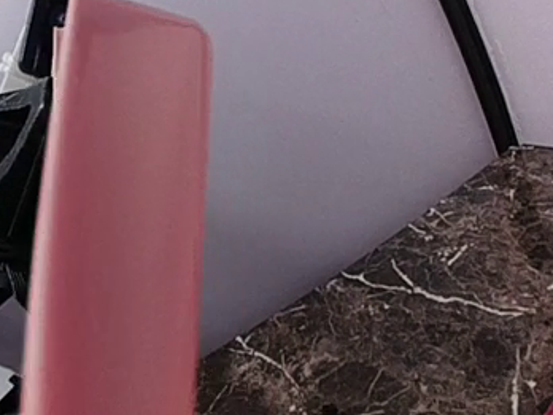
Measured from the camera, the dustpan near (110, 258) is 0.083m away.
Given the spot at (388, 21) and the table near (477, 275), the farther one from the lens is the spot at (388, 21).
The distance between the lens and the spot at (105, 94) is 0.091m.
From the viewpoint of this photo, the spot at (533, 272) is 0.531m away.
